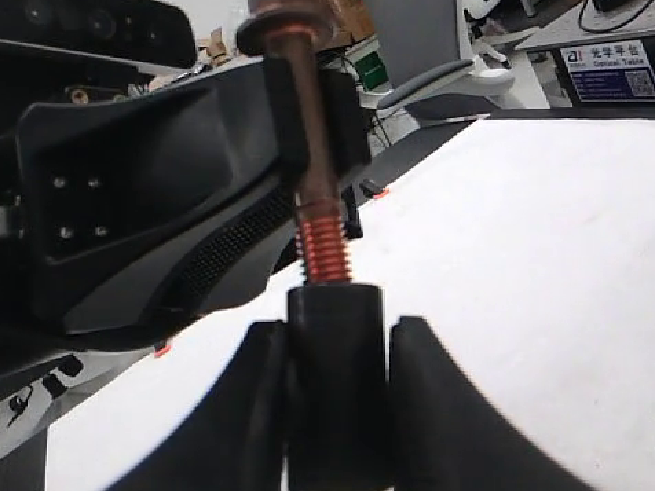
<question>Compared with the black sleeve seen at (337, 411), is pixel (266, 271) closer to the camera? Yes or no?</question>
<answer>no</answer>
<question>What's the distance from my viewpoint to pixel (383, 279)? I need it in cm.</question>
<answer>The depth is 58.3 cm.</answer>
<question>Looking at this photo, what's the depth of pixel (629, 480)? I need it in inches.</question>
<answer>Somewhere near 12.0 in.</answer>
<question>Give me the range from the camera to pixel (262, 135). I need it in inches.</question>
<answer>Around 4.8 in.</answer>
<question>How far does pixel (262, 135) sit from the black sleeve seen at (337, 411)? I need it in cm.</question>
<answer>Roughly 5.0 cm in a straight line.</answer>
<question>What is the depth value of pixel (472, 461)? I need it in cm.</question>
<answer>Pixel (472, 461) sits about 8.1 cm away.</answer>
